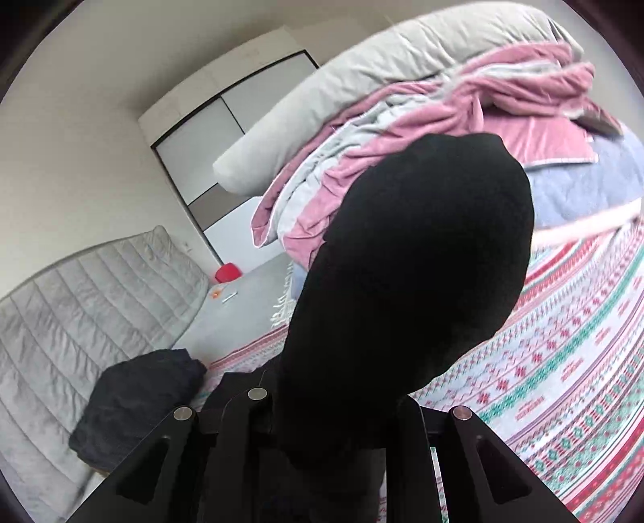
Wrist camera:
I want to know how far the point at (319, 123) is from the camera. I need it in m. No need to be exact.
0.39 meters

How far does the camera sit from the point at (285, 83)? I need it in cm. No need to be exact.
151 centimeters

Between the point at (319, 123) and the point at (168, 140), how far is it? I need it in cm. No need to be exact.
208 centimeters

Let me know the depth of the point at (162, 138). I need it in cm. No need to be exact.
160 centimeters

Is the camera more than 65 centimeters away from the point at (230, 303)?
yes

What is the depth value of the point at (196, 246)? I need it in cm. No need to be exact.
183 centimeters

